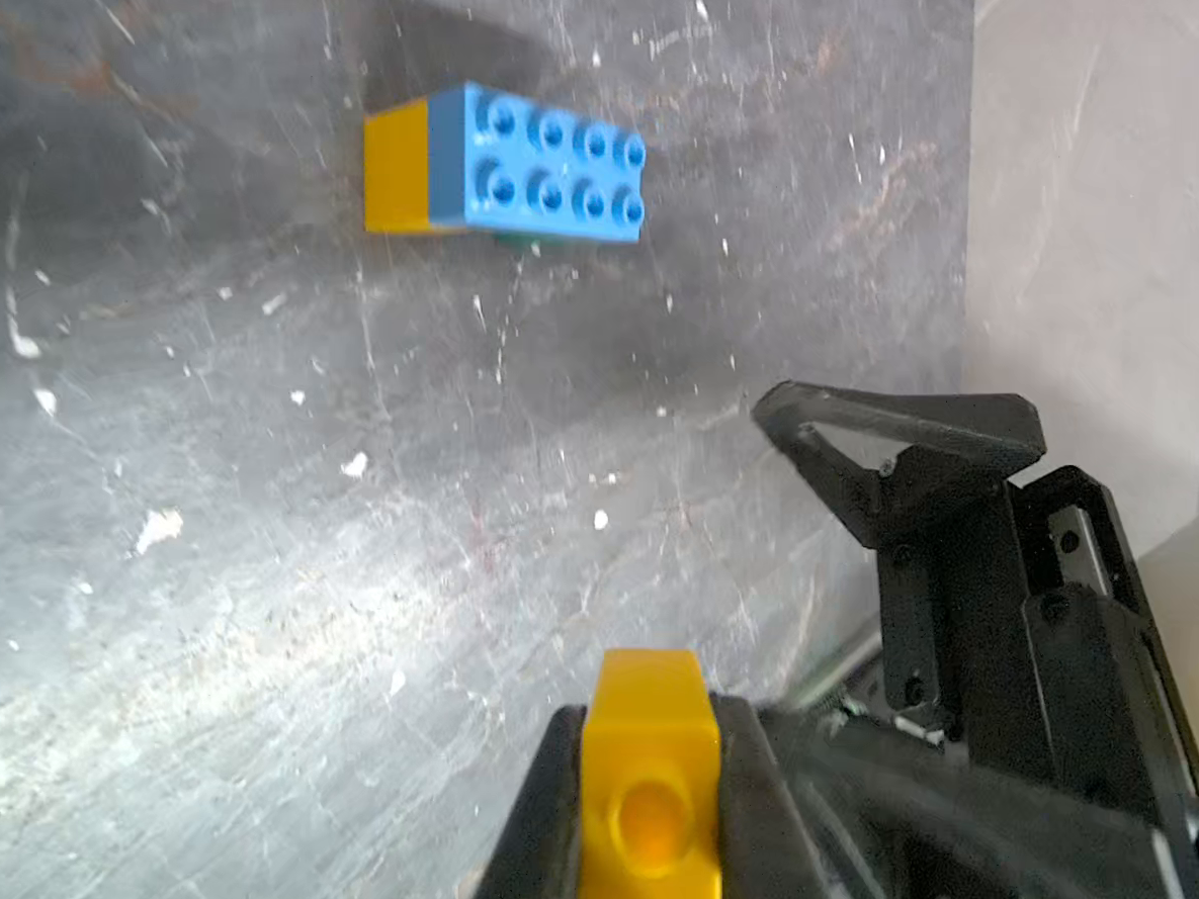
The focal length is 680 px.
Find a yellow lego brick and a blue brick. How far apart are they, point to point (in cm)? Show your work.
Yellow lego brick: at (649, 752), depth ≈ 7.4 cm
Blue brick: at (534, 171), depth ≈ 18.4 cm
Offset across the image ≈ 9.4 cm
Depth offset = 18.4 - 7.4 = 11.0 cm
Distance = sqrt(offset across the image^2 + depth offset^2) = sqrt(9.4^2 + 11.0^2) = 14.5 cm
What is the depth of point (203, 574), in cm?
18.3
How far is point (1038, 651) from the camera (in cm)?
15.7
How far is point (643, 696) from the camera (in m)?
0.083
